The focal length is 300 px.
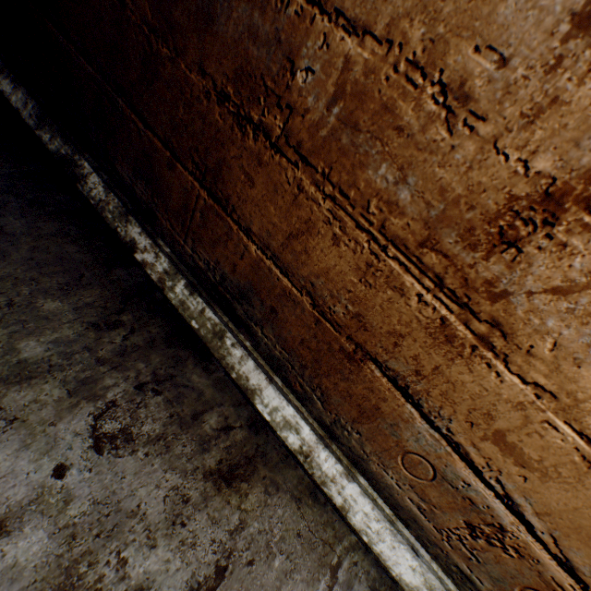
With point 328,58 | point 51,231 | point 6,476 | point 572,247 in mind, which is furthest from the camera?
point 51,231

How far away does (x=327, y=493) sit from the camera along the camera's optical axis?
1.23m

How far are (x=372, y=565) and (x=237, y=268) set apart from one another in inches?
51.5

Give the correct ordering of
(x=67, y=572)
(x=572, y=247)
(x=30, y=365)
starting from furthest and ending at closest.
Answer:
(x=30, y=365)
(x=67, y=572)
(x=572, y=247)

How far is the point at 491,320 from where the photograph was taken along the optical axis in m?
0.71

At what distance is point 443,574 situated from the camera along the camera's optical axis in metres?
1.12

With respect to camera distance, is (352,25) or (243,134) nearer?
(352,25)

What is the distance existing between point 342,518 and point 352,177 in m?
1.32

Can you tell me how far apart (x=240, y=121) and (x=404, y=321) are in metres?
0.80

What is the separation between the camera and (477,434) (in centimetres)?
84

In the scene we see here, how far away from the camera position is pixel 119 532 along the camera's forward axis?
0.91 meters

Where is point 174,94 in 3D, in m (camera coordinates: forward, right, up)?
(1.08, -0.44, 0.73)

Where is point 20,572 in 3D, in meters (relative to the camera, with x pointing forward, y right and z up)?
(0.78, -0.73, -0.73)

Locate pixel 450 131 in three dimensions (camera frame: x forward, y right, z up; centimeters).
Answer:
(63, 33, 35)

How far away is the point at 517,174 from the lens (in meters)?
0.59

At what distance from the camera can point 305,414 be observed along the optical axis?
1260 mm

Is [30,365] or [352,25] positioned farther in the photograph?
[30,365]

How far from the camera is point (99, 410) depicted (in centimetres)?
108

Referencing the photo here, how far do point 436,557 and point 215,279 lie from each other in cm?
140

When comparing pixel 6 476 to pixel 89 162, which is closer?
pixel 6 476

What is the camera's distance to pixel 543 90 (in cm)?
53

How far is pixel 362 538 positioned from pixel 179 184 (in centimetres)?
164

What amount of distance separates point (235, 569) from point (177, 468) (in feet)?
1.23
